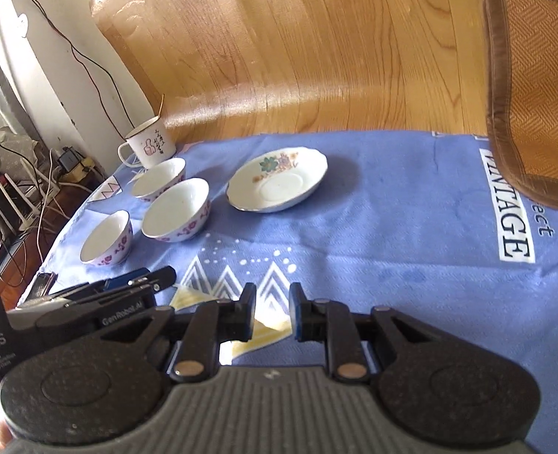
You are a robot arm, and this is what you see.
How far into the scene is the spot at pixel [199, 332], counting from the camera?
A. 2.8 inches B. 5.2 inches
A
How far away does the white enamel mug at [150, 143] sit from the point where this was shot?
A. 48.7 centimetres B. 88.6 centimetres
A
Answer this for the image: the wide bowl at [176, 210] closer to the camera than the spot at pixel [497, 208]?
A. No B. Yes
A
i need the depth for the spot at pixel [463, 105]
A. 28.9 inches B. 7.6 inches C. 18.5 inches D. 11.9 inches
D
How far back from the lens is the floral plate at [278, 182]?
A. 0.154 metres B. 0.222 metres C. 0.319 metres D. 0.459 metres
C
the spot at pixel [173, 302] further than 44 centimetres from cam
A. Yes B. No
B
